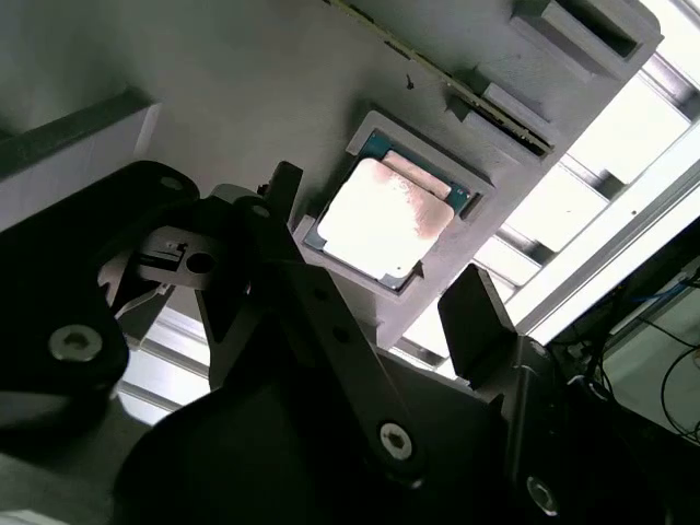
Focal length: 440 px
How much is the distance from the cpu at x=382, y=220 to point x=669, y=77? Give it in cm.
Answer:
Around 11.8 centimetres.
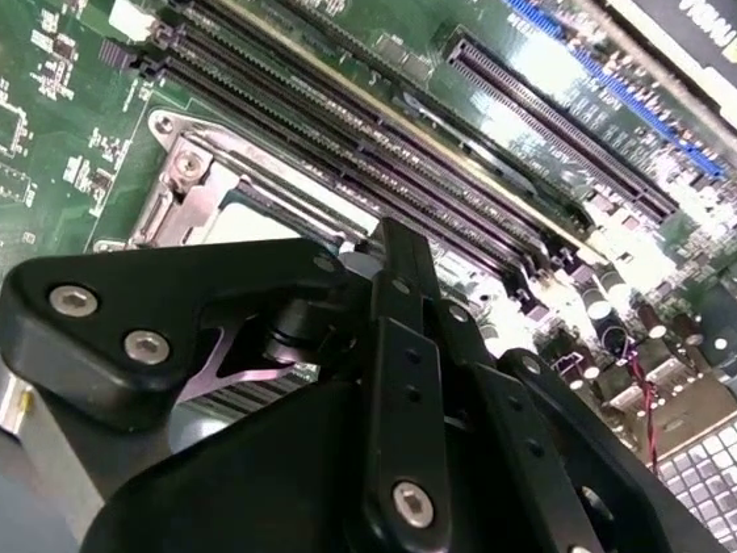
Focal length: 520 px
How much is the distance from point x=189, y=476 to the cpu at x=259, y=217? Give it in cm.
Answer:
Around 11.7 centimetres.
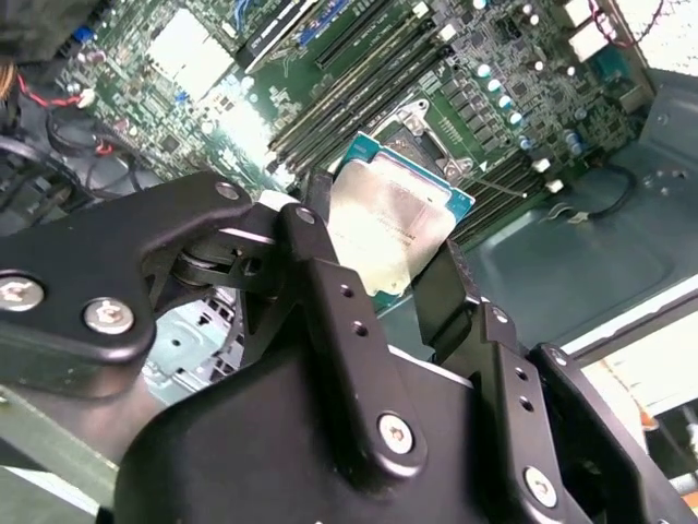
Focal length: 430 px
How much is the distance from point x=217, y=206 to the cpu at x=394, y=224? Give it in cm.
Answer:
Around 6.4 centimetres.
